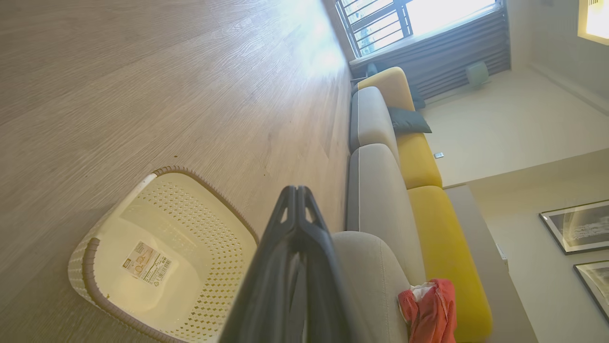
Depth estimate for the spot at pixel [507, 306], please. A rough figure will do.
around 5 ft
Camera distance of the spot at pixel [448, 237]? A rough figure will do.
around 5 ft
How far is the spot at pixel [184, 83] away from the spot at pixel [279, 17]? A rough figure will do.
around 4 ft
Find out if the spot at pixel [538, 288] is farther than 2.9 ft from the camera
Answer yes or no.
yes
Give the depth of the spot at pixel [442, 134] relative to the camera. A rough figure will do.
around 9 ft
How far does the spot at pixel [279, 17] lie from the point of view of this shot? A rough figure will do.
around 5 ft
